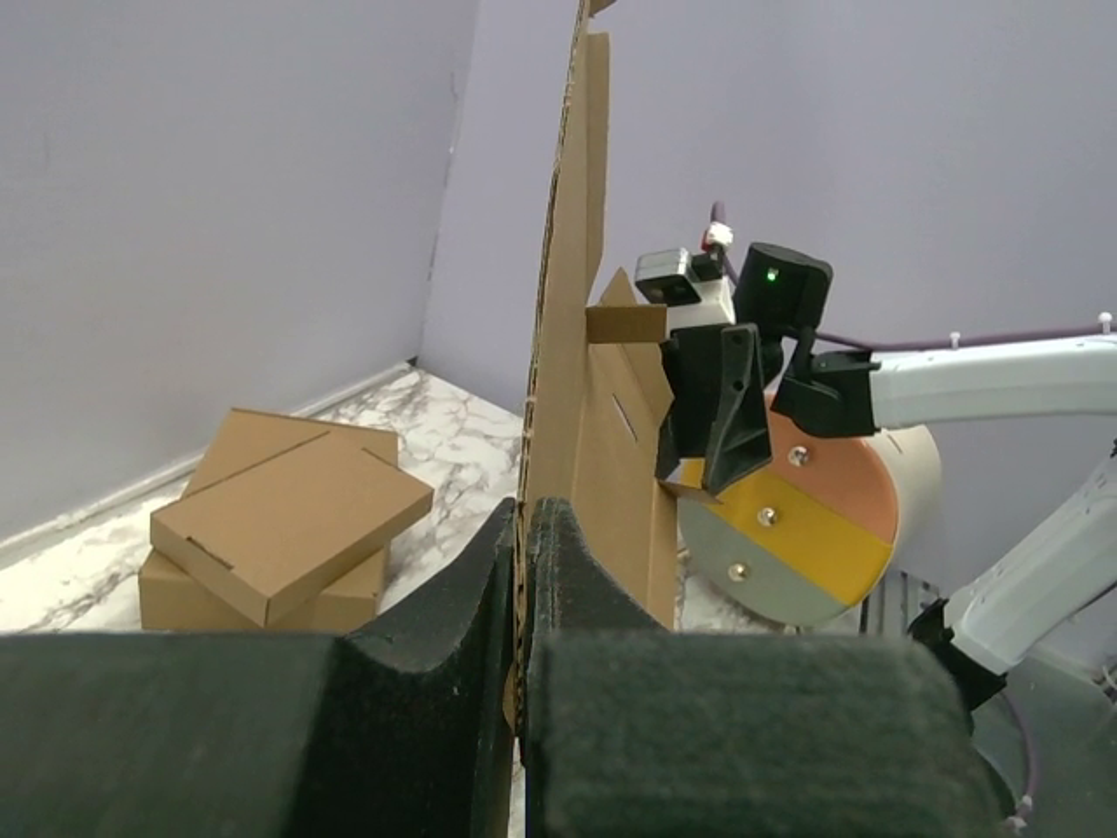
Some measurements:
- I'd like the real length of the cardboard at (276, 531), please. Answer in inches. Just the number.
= 8
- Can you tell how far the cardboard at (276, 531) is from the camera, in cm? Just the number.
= 56
